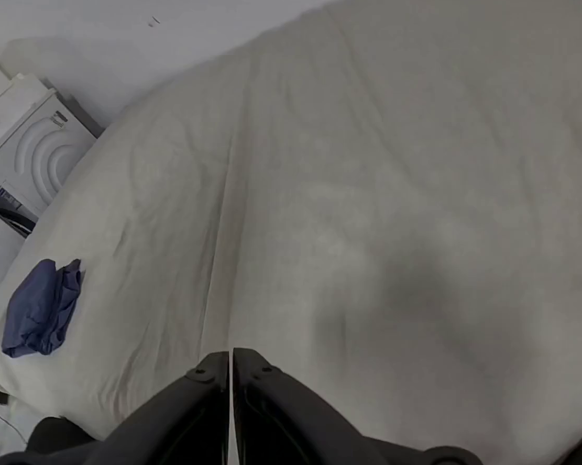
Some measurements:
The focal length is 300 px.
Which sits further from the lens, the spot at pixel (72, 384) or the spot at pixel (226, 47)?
the spot at pixel (226, 47)
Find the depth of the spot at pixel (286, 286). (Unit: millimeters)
269 millimeters
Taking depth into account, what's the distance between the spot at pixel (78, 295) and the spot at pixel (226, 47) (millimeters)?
1086 millimeters
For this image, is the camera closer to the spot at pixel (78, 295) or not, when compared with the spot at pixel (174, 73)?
yes
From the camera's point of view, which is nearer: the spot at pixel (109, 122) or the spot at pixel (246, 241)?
the spot at pixel (246, 241)
